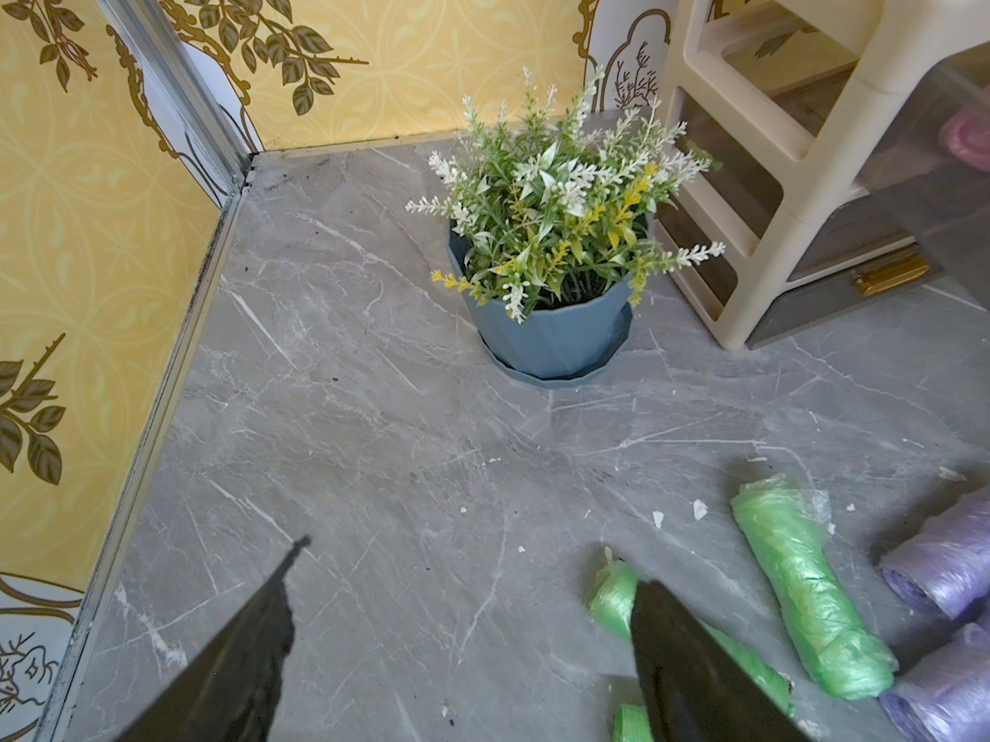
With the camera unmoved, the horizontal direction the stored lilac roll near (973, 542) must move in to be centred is left.
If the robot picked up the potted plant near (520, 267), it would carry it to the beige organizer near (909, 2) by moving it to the right in the frame.
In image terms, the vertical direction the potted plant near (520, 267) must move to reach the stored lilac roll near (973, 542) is down.
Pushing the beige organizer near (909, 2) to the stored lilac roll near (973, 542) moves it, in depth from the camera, farther
